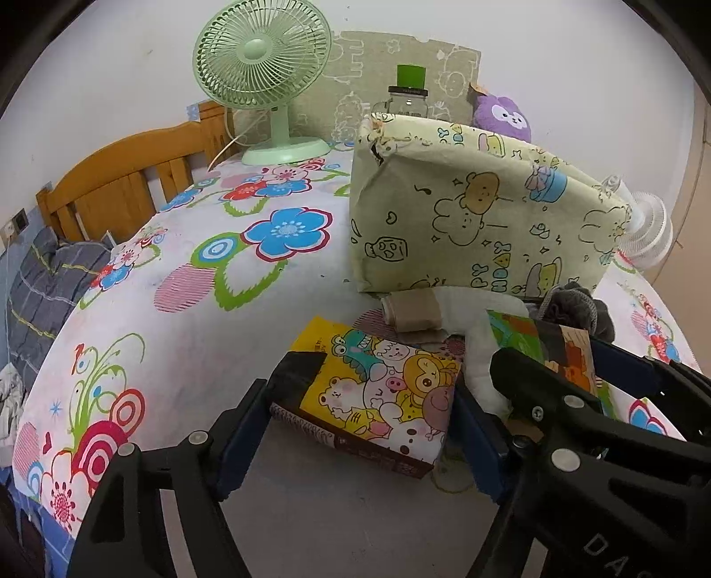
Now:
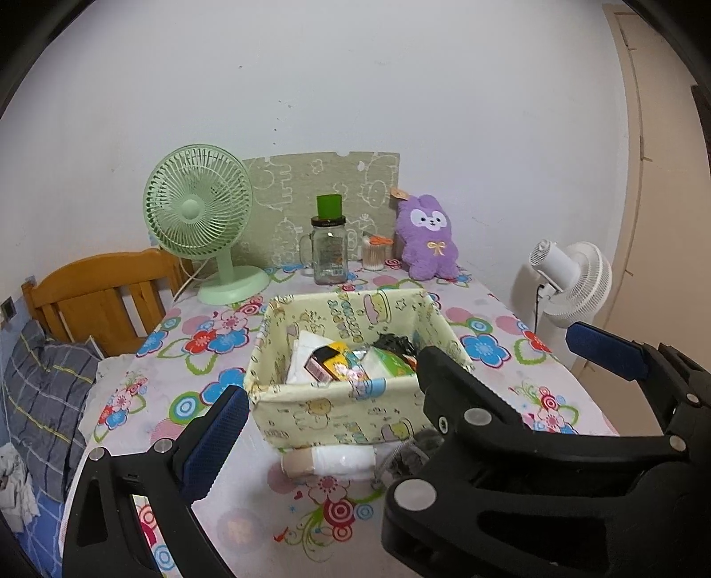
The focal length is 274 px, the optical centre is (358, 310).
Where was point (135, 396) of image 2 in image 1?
[147, 247]
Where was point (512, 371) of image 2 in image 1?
[615, 271]
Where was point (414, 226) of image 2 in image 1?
[495, 119]
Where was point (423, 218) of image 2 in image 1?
[505, 114]
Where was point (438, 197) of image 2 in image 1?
[516, 102]
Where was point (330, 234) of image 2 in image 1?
[409, 103]
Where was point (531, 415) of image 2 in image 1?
[640, 315]
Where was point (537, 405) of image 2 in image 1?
[643, 309]
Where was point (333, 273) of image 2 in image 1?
hidden
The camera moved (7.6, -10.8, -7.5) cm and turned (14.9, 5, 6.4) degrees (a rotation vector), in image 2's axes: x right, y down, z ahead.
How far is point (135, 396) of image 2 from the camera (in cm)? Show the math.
In image 1: (147, 247)
Lens distortion: too large to triangulate
Depth ≈ 28.3 cm
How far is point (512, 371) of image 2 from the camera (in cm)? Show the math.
In image 1: (615, 271)
Lens distortion: too large to triangulate
Depth ≈ 33.9 cm
